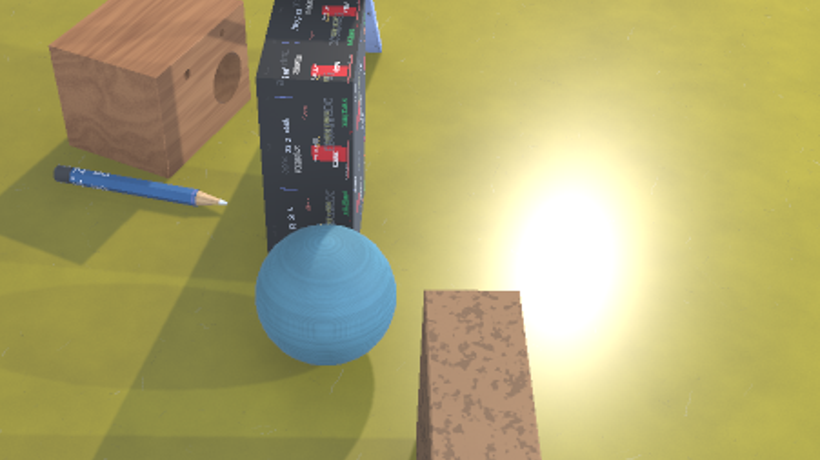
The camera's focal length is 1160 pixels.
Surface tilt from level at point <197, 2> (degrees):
0 degrees
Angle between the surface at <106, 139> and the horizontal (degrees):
90 degrees
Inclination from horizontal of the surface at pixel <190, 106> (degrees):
90 degrees
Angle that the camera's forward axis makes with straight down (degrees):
50 degrees
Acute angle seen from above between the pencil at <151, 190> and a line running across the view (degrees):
13 degrees
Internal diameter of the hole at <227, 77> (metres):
0.031 metres
